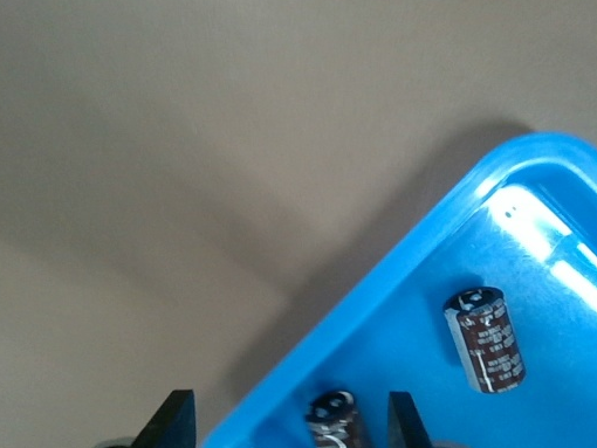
Question: Panning which way, right or left, would bring the dark cylindrical electrolytic capacitor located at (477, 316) through the centre of the view before it exits?
Answer: Right

Question: From the middle of the image, which direction, left or right, should a sideways sweep go so that it meets the tray located at (544, 225) on its way to the border?
Answer: Right

Question: In the camera image, with column numbers increasing leftward, does the dark cylindrical electrolytic capacitor have a larger or smaller column number than the gripper?
Answer: Smaller

